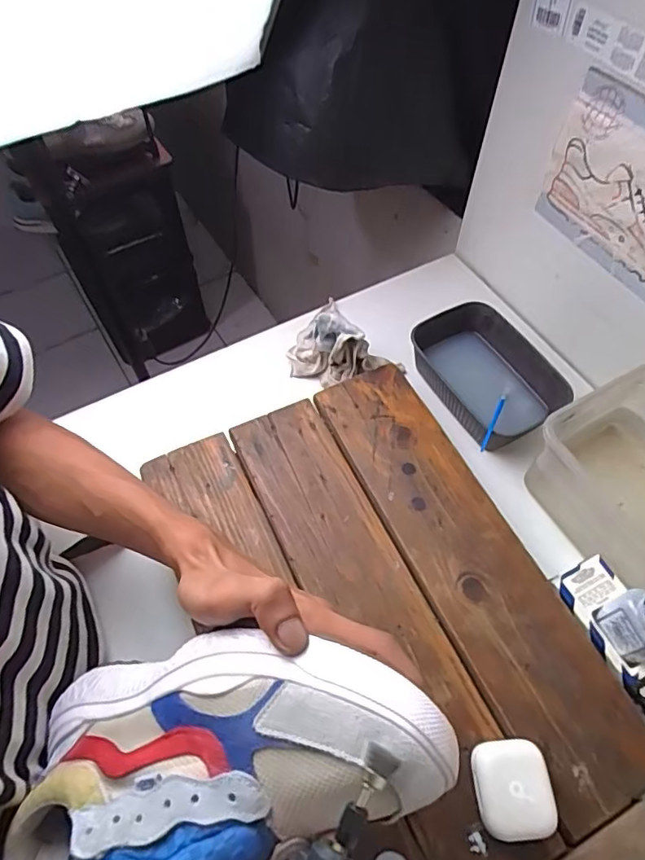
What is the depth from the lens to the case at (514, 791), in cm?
36.6
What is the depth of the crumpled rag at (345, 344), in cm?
59.3
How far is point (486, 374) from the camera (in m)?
0.565
